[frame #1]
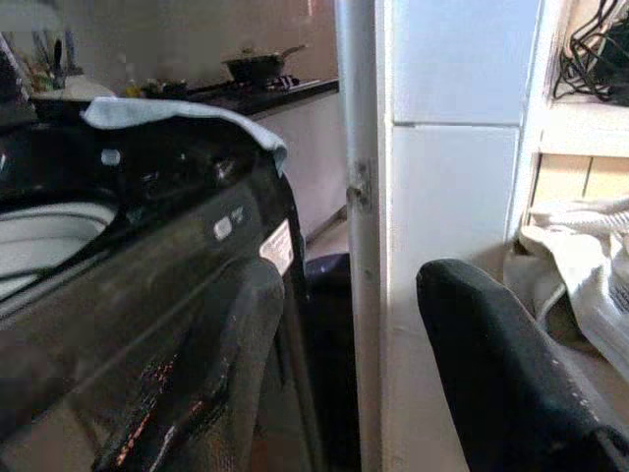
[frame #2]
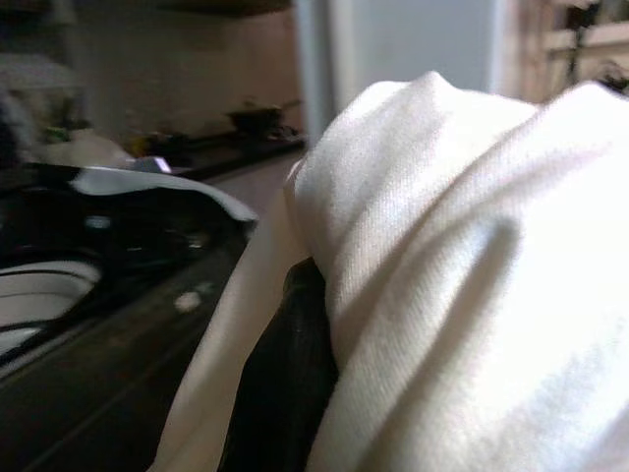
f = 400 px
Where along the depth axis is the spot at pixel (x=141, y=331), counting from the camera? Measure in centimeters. 30.8
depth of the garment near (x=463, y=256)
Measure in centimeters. 5.6
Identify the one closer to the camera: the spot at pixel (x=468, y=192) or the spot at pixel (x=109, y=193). spot at pixel (x=468, y=192)
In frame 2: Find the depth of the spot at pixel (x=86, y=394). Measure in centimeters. 27.2
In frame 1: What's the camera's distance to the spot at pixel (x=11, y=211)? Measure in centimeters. 56.4
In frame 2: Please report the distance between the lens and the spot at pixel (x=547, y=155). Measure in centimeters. 6.0
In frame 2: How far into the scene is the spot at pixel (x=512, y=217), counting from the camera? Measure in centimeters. 5.5
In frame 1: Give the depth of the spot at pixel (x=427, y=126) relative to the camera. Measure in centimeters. 40.6
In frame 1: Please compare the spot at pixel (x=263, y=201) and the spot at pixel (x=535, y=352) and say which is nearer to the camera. spot at pixel (x=535, y=352)
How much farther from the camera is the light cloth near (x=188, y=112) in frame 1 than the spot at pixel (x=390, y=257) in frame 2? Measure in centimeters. 36.5
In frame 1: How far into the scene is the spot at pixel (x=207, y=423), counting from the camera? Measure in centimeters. 5.9
